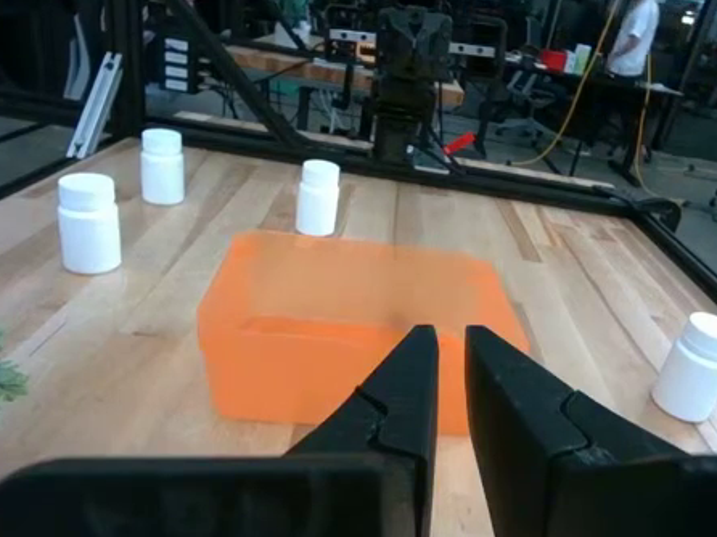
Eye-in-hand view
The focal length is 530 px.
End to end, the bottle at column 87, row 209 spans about 0.08 metres.
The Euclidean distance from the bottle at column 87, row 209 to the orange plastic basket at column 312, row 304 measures 0.18 metres.
